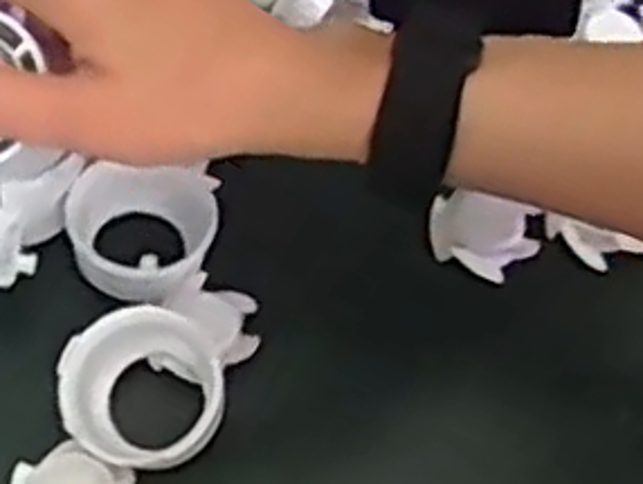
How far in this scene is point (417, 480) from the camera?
0.464m

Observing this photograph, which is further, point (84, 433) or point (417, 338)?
point (417, 338)

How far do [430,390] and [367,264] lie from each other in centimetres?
5.5

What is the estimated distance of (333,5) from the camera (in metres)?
0.548

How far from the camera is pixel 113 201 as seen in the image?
510 millimetres

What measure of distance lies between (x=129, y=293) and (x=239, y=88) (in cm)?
11.2

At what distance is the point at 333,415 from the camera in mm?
475

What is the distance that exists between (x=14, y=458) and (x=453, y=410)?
0.514 feet

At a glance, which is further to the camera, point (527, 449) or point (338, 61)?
point (527, 449)

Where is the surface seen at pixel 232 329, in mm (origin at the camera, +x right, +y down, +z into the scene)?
(-32, 32, 482)

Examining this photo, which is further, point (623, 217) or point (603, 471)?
point (603, 471)

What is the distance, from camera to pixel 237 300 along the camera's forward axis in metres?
0.483

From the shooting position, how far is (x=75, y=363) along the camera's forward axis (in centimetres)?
44.1

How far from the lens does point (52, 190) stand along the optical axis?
48.9 centimetres

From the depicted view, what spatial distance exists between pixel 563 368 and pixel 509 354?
0.067 ft

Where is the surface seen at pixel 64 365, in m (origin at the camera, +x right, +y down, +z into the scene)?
(-0.086, 0.041, 0.439)

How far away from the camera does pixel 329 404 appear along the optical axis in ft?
1.564

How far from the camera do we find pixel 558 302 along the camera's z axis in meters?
0.497

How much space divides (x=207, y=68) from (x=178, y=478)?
138mm

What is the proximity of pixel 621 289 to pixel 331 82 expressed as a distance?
0.507 feet

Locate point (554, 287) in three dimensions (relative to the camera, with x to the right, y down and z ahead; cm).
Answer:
(8.7, 1.7, 50.0)
